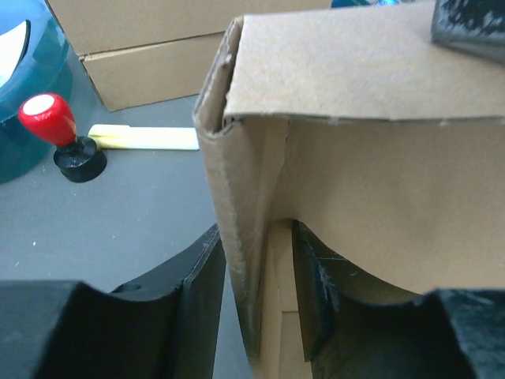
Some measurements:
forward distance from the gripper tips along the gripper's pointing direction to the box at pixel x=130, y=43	217 millimeters.
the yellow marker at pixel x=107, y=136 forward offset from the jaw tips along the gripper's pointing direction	150 millimeters.
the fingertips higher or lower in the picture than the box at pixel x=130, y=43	Lower.
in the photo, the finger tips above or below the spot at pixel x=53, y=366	Above.
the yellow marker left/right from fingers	148 millimeters to the left.
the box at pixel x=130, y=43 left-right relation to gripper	Left.
